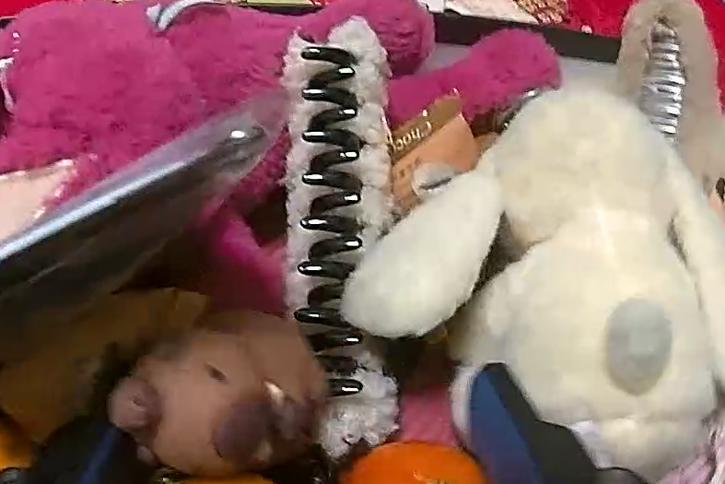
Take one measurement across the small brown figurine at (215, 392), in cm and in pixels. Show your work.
Physical span ≈ 3.0 cm
Edges: (182, 336), (261, 470)
Apparent span = √((261 − 182)² + (470 − 336)²) = 156 px
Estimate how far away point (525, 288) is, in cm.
11.1
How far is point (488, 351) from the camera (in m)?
0.11
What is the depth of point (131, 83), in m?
0.12
